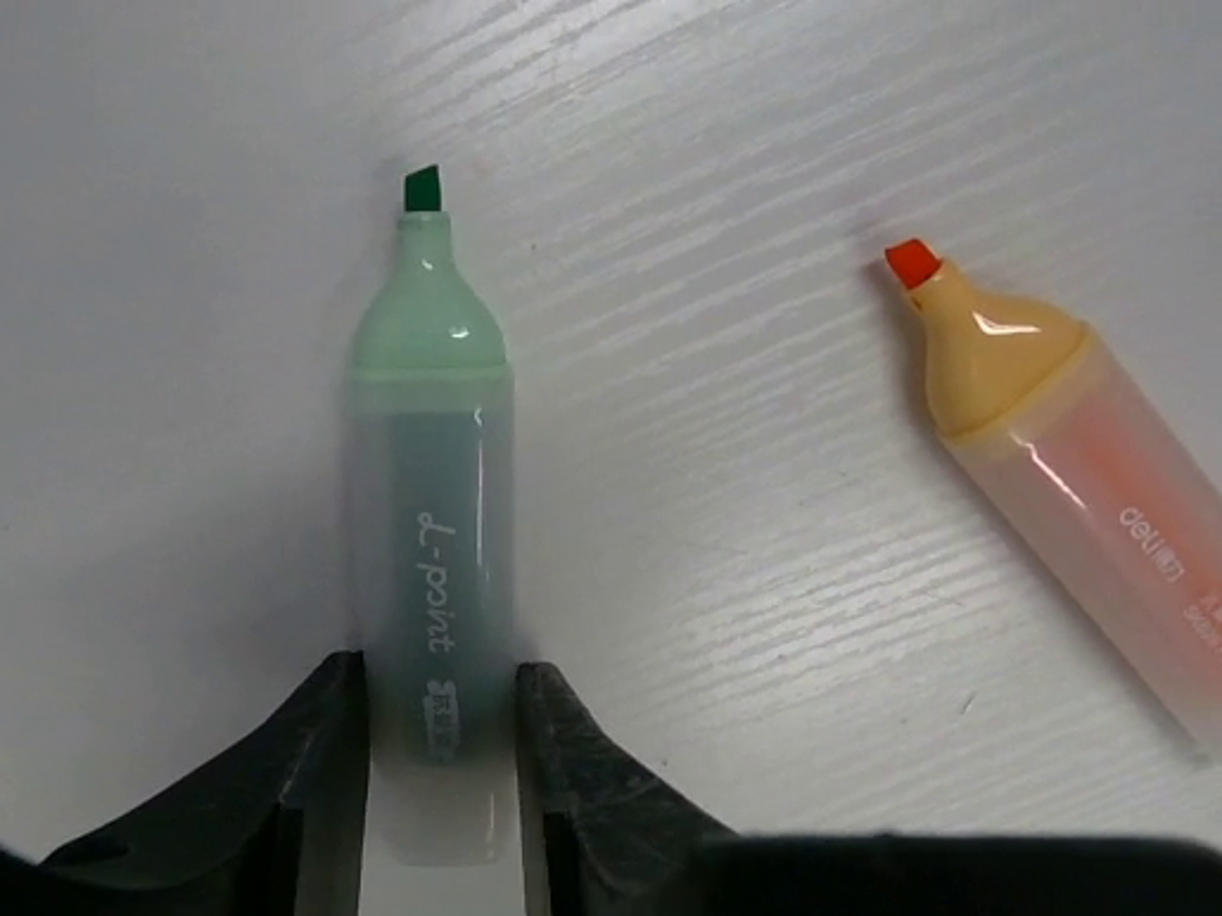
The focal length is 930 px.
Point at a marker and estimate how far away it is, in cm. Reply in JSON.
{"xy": [1040, 418], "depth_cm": 12.1}
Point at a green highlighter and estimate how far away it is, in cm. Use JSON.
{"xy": [430, 395], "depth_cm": 12.7}
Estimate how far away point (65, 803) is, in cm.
15.2
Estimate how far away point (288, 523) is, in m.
0.137
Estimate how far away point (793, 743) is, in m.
0.147
